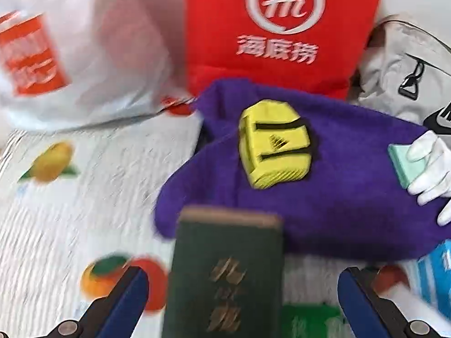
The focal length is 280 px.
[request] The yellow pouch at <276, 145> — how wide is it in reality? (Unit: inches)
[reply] 3.3 in
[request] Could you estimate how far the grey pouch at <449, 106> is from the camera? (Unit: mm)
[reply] 332 mm
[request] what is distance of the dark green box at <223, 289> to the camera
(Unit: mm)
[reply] 174 mm
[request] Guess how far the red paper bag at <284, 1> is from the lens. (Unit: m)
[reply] 0.258 m
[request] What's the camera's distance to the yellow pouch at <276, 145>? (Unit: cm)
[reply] 30.7 cm
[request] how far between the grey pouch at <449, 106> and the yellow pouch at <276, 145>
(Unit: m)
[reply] 0.294 m
